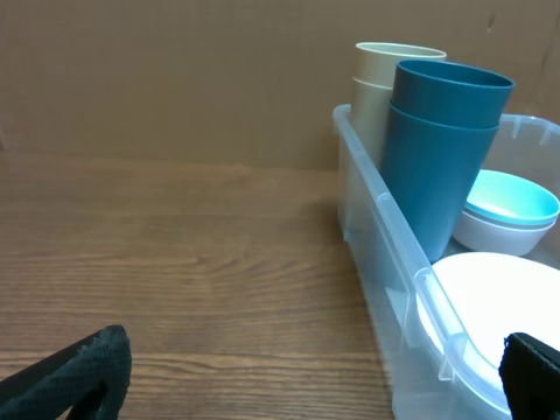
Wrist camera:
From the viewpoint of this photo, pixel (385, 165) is 0.32 metres away.
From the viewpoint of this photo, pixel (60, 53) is 0.55 metres away.
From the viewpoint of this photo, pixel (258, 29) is 0.52 metres away.
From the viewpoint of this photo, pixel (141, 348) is 0.30 metres away.
